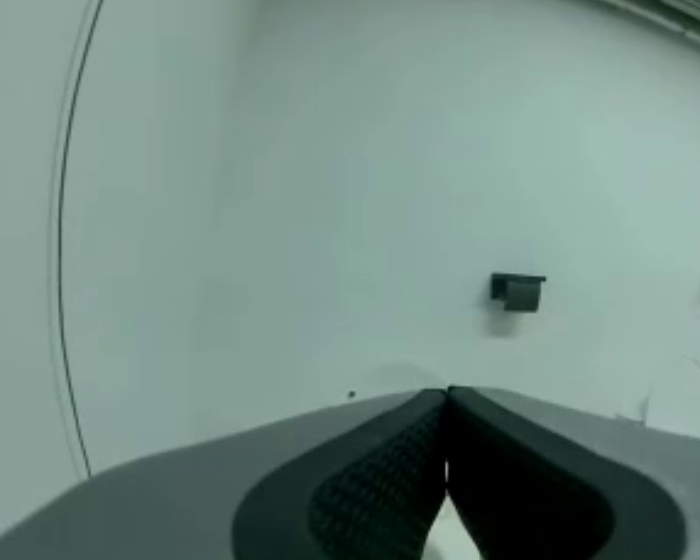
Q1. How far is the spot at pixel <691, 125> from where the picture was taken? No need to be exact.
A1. 118 centimetres

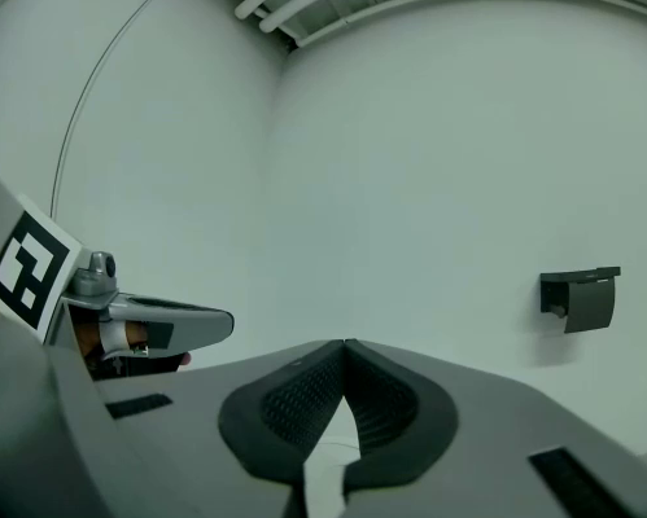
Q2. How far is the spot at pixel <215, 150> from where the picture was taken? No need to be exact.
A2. 75 centimetres

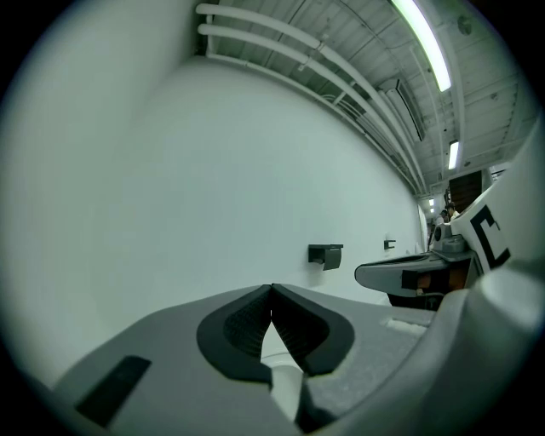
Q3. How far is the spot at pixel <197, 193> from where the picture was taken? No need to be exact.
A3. 48 centimetres

